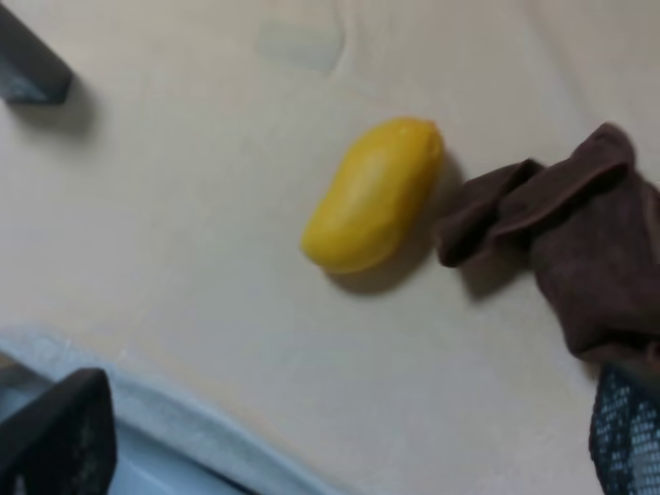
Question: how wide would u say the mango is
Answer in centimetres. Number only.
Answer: 6.1

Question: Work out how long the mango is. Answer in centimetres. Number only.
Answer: 11.6

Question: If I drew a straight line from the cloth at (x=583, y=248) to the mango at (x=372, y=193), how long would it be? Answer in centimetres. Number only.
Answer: 12.7

